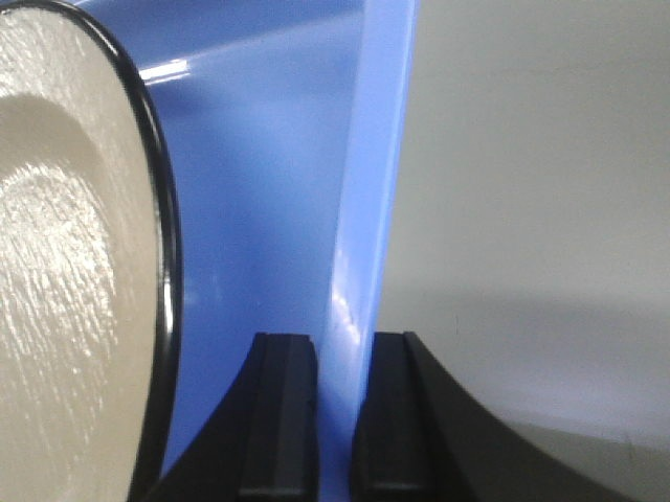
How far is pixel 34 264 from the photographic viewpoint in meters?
0.174

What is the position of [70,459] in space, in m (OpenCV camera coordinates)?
(-0.077, 0.066, 0.153)

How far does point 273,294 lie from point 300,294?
0.034 feet

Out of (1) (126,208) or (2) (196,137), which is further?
(2) (196,137)

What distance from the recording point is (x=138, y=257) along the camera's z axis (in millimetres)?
138

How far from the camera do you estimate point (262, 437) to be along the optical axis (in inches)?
3.00

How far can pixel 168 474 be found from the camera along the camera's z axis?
0.222 ft

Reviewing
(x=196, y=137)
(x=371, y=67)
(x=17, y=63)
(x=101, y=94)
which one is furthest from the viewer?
(x=196, y=137)

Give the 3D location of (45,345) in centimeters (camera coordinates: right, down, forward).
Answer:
(-9.3, 3.6, 16.7)

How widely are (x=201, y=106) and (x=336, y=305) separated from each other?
11.3cm

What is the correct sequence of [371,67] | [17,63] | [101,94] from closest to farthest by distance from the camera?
[371,67] < [101,94] < [17,63]

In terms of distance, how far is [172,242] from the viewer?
11.3 cm

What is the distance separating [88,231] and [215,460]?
0.114 m

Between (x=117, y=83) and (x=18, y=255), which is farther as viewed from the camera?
(x=18, y=255)

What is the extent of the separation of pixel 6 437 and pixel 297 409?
136 millimetres

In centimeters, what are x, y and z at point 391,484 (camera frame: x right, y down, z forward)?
(0.8, 3.5, 7.2)

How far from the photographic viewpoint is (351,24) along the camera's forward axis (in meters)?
0.183

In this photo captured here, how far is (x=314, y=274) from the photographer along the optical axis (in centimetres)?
17.2

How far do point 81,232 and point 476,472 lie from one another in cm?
14.3

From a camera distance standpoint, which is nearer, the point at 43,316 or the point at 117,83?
the point at 117,83

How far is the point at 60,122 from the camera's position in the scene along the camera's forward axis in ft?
0.526

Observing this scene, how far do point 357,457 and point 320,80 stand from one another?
0.127 m

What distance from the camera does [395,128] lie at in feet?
0.374
